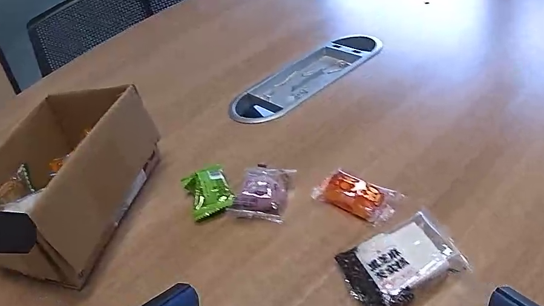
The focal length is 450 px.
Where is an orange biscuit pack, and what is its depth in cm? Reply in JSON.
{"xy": [364, 199], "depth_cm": 39.3}
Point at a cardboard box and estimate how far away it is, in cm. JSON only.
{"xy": [78, 210], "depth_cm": 36.1}
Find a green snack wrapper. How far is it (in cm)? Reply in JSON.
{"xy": [209, 188], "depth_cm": 42.5}
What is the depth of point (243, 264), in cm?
37.7
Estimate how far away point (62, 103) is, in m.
0.478
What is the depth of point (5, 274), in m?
0.399
